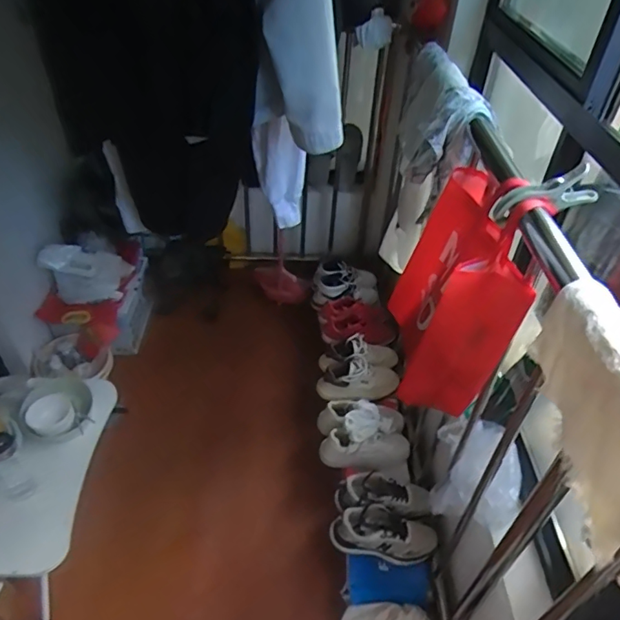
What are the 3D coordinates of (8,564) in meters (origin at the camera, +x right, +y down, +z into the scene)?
(-0.729, 0.615, 1.233)

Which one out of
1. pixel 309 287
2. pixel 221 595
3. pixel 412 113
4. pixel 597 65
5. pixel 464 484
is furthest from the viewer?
pixel 309 287

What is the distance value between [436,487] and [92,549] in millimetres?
1126

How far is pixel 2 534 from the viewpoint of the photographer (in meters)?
1.269

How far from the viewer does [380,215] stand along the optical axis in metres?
2.071

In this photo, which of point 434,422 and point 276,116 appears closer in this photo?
point 276,116

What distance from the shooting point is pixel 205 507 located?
1725 millimetres

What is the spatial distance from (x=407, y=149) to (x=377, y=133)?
533mm

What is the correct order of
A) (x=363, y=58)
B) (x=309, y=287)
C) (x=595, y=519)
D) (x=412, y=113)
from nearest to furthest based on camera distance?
1. (x=595, y=519)
2. (x=412, y=113)
3. (x=363, y=58)
4. (x=309, y=287)

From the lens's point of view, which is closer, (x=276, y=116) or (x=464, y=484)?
(x=276, y=116)

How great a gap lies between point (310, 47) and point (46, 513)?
4.187 feet

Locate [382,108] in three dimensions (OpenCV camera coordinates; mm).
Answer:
(251, -698, 1766)

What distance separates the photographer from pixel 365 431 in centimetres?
150.0

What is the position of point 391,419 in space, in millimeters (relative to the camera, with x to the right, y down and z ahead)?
(245, 331, 1546)

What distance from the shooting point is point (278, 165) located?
3.551ft

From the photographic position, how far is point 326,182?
203.6 cm

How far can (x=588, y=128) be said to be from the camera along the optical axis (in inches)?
36.65

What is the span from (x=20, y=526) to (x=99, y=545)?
40.1cm

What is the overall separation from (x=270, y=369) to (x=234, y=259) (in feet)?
1.651

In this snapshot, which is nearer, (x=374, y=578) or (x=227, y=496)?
(x=374, y=578)

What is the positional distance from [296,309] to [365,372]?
544 millimetres

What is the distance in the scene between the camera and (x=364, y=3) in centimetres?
110.0

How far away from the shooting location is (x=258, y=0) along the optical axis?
0.795 m
